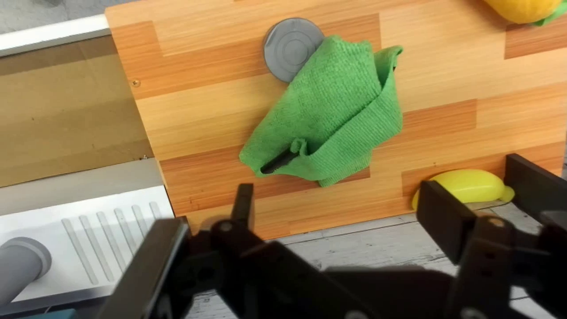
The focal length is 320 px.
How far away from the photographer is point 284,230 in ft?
1.132

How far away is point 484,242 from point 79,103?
419 mm

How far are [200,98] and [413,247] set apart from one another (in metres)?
0.237

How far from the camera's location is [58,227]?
13.07 inches

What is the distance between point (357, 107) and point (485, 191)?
17.3cm

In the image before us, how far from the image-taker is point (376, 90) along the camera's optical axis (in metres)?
0.220

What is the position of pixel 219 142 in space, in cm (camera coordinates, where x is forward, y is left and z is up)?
(31.0, 6.0, 1.6)

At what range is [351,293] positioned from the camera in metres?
0.083

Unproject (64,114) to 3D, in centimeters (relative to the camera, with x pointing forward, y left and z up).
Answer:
(38.3, 25.7, 5.4)

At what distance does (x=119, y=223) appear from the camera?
1.094 feet

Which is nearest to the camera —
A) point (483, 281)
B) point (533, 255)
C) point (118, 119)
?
point (483, 281)

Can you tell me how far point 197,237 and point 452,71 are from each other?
273mm

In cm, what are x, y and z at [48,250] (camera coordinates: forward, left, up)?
(34.0, 24.5, -9.6)

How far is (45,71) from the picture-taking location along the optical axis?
14.30 inches

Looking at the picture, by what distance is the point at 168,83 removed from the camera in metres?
0.288

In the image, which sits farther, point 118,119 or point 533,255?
point 118,119

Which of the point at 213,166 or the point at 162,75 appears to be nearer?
the point at 162,75

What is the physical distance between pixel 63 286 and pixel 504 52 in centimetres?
49.7

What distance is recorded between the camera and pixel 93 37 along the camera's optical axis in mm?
327

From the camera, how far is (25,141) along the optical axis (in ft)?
1.288

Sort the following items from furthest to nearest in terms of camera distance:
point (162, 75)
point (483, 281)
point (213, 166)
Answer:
point (213, 166), point (162, 75), point (483, 281)

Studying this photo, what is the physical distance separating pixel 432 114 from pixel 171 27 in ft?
0.802
